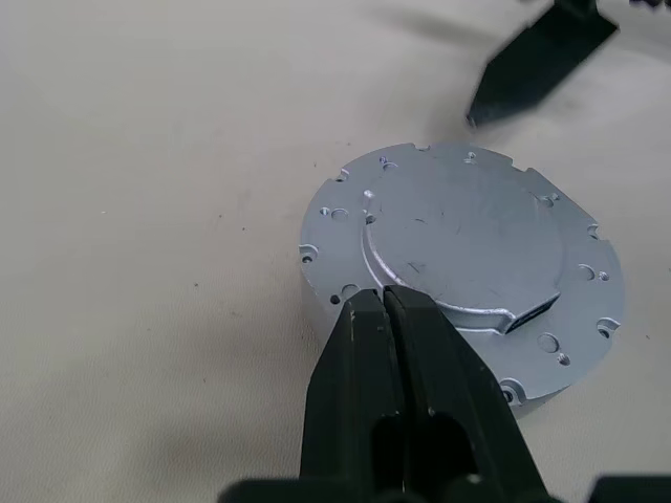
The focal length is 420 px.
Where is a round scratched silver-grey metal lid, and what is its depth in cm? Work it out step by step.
Position in the image: (444, 220)
Edge pixels: (307, 213), (621, 317)
Apparent size = sqrt((621 - 307)^2 + (317 - 213)^2) = 331 px
Physical size: about 9.3 cm
Distance from the camera = focal length * physical size / apparent size = 420 * 9.3 / 331 = 11.8 cm
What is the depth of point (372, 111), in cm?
20.8
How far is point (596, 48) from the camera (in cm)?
16.7
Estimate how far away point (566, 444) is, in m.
0.126
